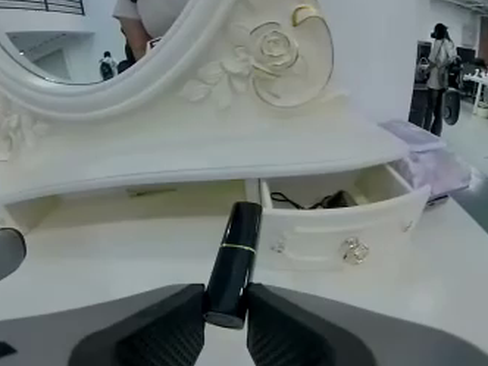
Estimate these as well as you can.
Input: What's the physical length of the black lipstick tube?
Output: 7.2 centimetres
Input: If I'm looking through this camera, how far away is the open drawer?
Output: 17.0 centimetres
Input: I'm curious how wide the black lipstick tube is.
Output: 2.1 centimetres
